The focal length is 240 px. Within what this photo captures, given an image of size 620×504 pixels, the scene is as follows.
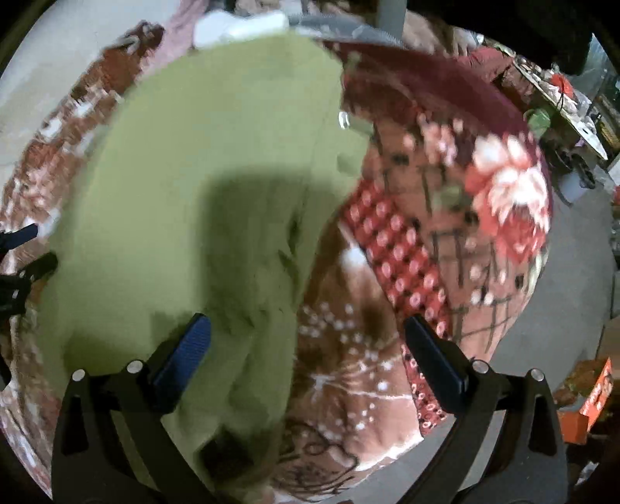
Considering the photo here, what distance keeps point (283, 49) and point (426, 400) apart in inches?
11.11

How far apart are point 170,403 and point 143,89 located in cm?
28.5

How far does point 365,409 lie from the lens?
132 millimetres

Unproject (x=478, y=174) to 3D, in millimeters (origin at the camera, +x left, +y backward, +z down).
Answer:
(-143, -157, -64)

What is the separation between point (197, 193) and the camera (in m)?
0.147

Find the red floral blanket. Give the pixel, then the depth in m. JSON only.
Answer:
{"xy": [465, 216], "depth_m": 0.155}

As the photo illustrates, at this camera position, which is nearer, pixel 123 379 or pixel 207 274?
pixel 123 379

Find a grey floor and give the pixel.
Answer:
(561, 302)

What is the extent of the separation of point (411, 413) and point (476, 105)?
282 mm

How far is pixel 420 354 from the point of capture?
3.64 inches

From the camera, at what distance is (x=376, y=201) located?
0.169m

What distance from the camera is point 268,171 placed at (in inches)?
5.82

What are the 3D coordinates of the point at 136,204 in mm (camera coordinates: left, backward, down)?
(130, -143, -35)

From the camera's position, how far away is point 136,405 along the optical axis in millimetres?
45

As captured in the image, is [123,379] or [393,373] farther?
[393,373]

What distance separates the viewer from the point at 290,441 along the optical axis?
4.86 inches

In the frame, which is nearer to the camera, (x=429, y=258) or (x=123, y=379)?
(x=123, y=379)

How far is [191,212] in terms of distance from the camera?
143 mm

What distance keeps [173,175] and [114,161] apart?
0.081 meters
